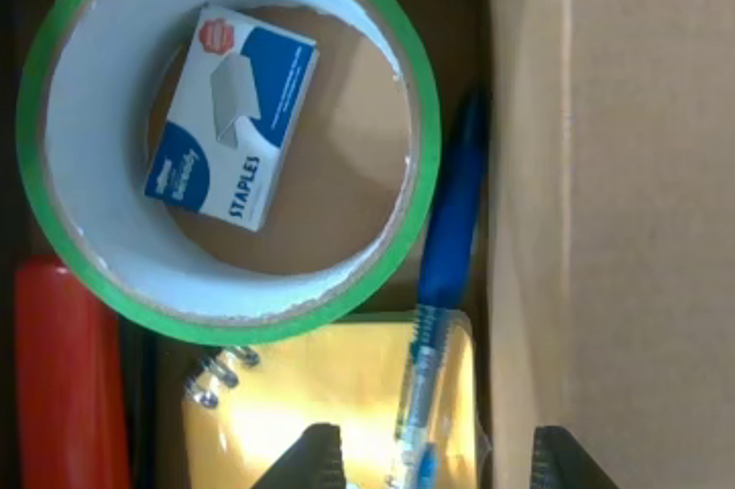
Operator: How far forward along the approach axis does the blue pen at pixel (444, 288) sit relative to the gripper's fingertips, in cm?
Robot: 7.4 cm.
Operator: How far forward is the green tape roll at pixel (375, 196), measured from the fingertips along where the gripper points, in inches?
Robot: 4.0 in.
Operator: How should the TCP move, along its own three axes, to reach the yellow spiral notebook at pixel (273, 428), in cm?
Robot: Left 4.5 cm, down 5.5 cm and forward 6.4 cm.
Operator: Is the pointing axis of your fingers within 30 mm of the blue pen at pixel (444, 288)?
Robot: Yes.
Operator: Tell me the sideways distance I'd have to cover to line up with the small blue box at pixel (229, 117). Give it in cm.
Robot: Left 5.5 cm.
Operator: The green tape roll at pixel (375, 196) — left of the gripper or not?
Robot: Yes.
